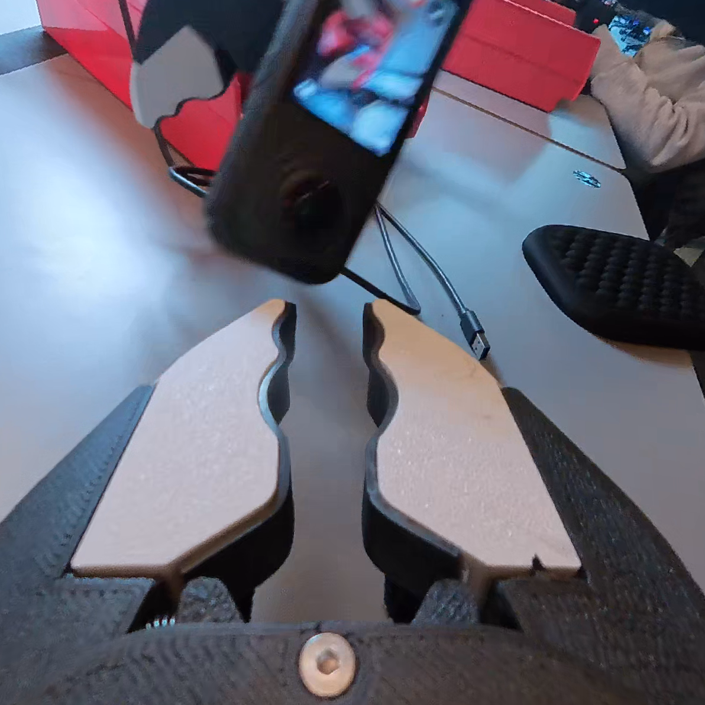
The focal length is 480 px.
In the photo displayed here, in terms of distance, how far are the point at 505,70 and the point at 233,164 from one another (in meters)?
0.699

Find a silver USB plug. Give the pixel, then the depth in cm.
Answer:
(475, 336), 30.1 cm

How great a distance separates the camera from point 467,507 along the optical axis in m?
0.073

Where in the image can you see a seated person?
(684, 103)

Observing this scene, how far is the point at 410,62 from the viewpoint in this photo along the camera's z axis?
12.7cm

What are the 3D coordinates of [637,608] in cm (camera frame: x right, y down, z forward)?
(3.5, 3.2, 6.2)

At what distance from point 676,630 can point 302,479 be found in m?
0.164

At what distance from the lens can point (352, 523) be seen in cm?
20.4

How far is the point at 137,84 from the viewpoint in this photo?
203 mm

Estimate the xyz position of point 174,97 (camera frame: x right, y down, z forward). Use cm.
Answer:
(-7.9, -11.3, 20.5)

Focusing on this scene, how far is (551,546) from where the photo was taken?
0.068 m

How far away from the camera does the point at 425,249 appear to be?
0.354 m

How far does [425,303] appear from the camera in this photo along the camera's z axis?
1.051 feet

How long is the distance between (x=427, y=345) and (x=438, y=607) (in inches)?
2.29

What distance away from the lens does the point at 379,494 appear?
0.074 metres

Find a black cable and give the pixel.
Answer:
(433,265)
